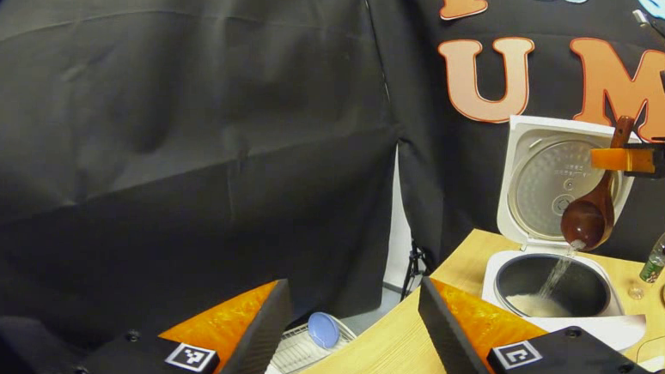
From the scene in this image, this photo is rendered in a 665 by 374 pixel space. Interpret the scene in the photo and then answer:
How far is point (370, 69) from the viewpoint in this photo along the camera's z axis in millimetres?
896

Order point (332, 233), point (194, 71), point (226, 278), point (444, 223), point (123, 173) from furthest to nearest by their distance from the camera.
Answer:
point (444, 223) > point (332, 233) > point (226, 278) > point (194, 71) > point (123, 173)

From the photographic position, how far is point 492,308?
99 mm

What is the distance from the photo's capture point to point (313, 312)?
3.313ft

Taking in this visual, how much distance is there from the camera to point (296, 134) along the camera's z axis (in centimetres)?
67.7

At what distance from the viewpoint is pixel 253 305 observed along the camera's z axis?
116mm

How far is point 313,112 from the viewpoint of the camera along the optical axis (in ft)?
2.36

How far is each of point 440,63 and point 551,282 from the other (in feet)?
2.72

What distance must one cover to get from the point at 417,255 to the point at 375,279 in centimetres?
23.4

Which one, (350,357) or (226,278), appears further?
(226,278)

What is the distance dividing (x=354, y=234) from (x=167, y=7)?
0.97 metres

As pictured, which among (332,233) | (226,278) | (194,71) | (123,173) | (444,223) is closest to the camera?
(123,173)

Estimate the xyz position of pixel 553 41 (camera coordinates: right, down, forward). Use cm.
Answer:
(60.0, -44.3, 46.0)

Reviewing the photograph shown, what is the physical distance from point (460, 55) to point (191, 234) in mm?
951

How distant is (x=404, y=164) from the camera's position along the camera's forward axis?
1039 mm

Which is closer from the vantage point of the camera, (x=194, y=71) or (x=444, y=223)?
(x=194, y=71)

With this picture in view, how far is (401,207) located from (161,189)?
2.969 feet

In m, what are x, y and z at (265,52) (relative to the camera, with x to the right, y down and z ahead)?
(-0.168, -0.369, 0.584)

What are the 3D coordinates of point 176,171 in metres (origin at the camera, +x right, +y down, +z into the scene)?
(-0.291, -0.028, 0.452)

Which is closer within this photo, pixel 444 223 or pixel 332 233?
pixel 332 233

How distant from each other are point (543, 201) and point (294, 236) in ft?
1.98

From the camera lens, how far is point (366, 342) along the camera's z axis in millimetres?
422

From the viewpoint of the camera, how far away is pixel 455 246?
99.1 centimetres
